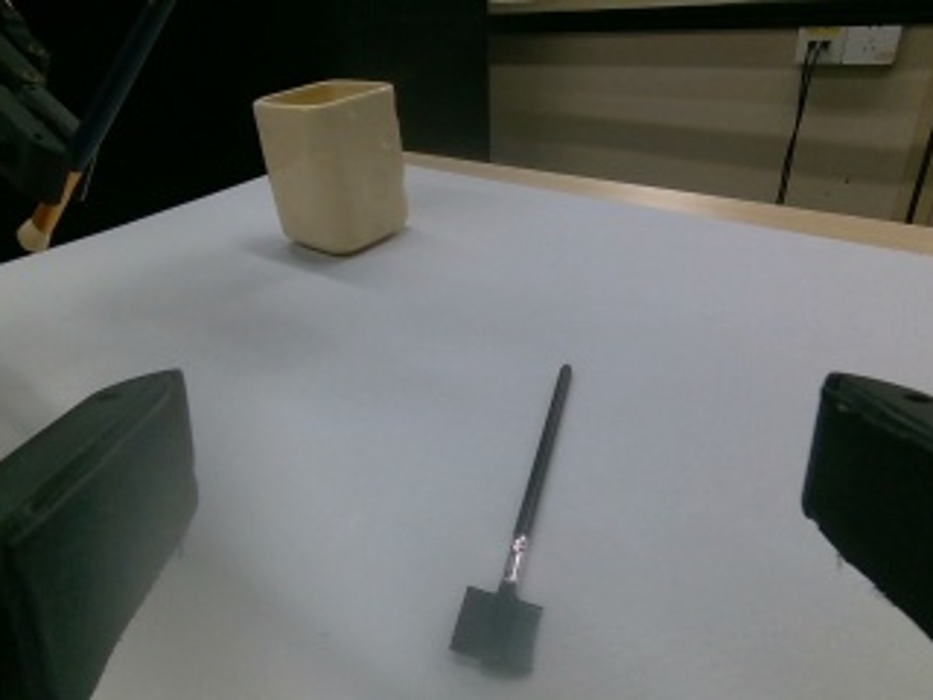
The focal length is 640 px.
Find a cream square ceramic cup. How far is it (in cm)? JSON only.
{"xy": [325, 123], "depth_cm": 42.0}
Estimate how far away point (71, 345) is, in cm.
40.2
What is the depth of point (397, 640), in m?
0.203
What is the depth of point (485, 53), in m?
1.436
